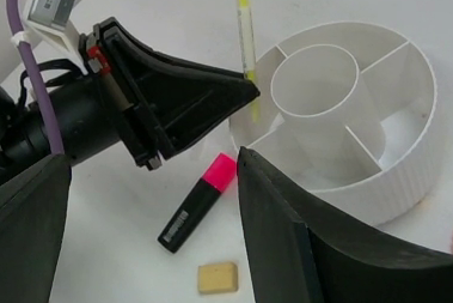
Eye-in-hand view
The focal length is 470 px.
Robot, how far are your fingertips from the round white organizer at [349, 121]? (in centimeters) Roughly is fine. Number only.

21

